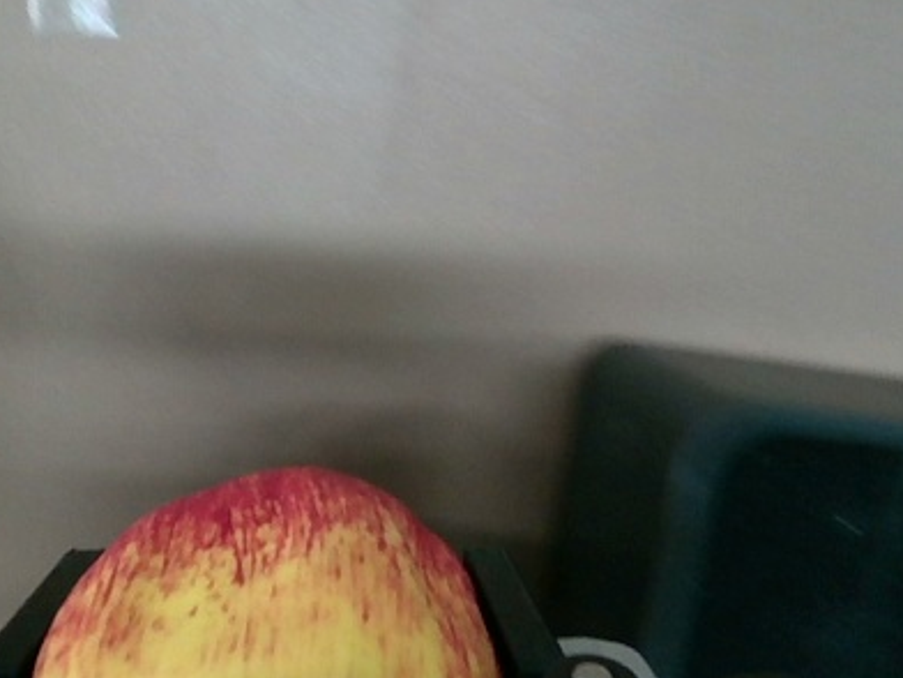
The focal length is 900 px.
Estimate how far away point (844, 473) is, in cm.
26.3
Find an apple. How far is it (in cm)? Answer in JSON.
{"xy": [275, 635], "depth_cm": 10.9}
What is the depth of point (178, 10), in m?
0.24
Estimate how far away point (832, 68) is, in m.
0.25
